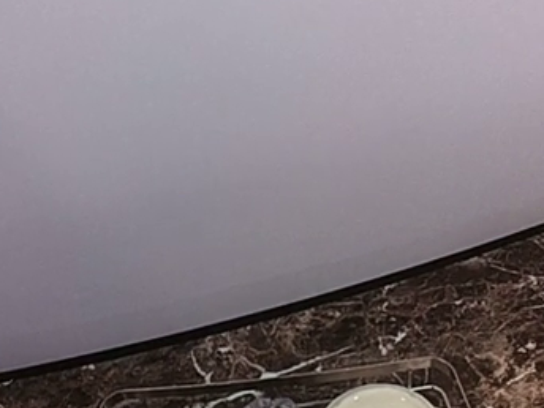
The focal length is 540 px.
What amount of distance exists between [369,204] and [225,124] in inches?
8.47

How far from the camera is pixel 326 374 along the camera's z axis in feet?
1.908

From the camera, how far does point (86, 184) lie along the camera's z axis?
54.1 cm

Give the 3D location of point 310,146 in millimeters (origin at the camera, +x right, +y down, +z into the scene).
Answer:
(43, -64, 596)

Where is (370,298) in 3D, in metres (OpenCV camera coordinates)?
(0.125, 0.119, 0.676)

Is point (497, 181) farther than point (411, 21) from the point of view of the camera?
Yes

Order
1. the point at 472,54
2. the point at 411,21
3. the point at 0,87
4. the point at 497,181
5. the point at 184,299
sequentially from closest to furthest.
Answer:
the point at 0,87, the point at 411,21, the point at 472,54, the point at 184,299, the point at 497,181

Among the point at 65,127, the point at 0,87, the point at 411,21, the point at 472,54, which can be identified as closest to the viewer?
the point at 0,87

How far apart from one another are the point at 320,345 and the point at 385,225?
0.579ft

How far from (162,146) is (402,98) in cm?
27.3

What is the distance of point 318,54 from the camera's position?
54.4cm

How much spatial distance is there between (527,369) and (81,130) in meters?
0.541

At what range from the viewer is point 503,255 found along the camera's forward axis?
2.332 ft

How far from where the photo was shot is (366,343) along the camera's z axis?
0.610m

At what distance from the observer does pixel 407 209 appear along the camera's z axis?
683 millimetres

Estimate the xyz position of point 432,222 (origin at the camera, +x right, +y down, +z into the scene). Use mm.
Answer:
(215, 25, 707)

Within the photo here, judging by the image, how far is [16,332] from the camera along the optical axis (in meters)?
0.607

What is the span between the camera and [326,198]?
636mm

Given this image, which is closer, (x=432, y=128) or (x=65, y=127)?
(x=65, y=127)

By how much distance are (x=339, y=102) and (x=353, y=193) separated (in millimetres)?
121

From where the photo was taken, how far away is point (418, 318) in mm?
634

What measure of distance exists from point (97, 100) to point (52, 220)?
0.144 m

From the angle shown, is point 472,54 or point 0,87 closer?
point 0,87
